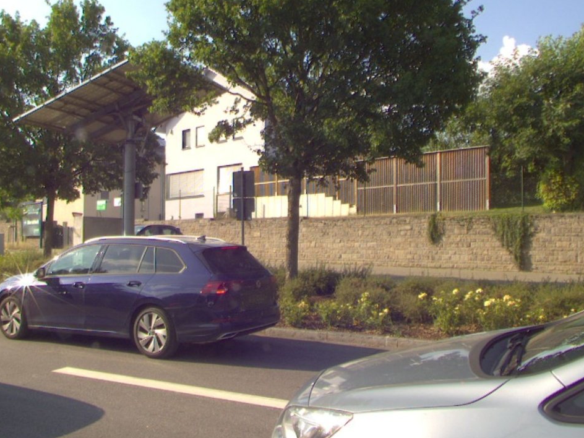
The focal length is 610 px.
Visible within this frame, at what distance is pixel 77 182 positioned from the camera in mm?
17620

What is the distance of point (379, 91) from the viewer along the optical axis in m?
9.75

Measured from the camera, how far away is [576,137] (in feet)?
70.7

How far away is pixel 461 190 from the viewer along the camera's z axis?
85.6ft

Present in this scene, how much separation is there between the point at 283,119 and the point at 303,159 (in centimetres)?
80

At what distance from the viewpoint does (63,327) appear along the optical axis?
7947mm

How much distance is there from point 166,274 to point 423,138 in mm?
5744

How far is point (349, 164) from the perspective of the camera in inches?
502

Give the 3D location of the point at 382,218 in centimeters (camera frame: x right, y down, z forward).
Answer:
(365, -1, 2589)

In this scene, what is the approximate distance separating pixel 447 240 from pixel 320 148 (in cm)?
1354

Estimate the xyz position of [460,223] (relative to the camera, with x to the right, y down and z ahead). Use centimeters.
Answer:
(620, 18, 2365)

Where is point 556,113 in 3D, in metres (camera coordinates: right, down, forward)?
(8.28, -3.20, 20.52)

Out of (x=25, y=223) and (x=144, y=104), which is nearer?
(x=144, y=104)

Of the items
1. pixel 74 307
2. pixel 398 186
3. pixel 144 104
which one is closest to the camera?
pixel 74 307

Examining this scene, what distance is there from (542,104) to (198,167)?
24.5 m

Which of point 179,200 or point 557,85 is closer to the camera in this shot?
point 557,85

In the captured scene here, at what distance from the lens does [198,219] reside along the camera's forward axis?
136ft

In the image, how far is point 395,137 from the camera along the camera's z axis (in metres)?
11.2

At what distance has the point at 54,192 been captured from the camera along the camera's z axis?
713 inches

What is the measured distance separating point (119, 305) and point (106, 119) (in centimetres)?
920

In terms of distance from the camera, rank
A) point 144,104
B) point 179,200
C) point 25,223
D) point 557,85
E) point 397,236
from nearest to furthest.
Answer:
1. point 144,104
2. point 557,85
3. point 397,236
4. point 179,200
5. point 25,223

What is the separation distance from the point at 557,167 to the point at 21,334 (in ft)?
66.2

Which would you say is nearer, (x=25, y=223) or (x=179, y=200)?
(x=179, y=200)
